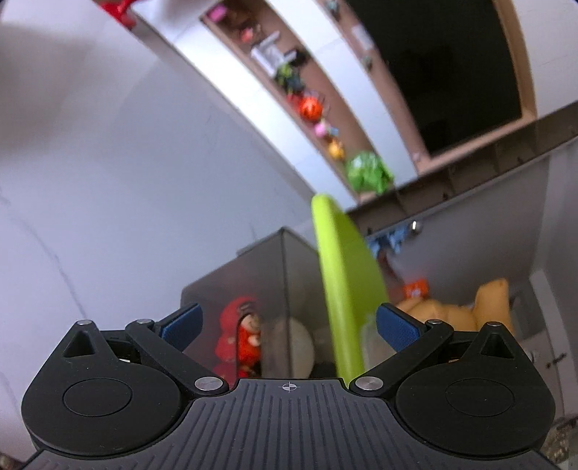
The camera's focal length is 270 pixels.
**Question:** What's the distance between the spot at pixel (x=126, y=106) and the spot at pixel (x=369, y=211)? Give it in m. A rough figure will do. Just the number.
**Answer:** 2.40

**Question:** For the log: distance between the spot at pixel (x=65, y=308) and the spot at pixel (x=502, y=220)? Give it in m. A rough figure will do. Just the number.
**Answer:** 3.43

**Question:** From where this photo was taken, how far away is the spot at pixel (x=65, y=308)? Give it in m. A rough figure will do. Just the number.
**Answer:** 0.18

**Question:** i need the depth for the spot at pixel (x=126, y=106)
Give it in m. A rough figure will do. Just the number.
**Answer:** 0.33

